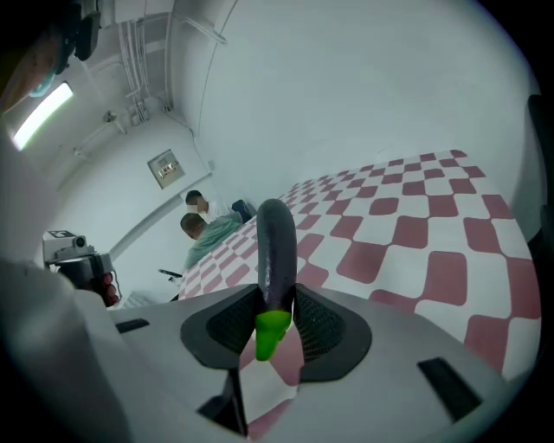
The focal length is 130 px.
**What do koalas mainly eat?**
Eucalyptus leaves

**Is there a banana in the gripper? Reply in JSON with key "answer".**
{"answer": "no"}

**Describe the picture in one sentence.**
A gripper holds a dark eggplant with a green stem in front of a red-and-white checkered surface, with people in the background of a white room.

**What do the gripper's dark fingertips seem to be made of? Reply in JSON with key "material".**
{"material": "rubber or plastic"}

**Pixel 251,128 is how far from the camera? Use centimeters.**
96.3 centimetres

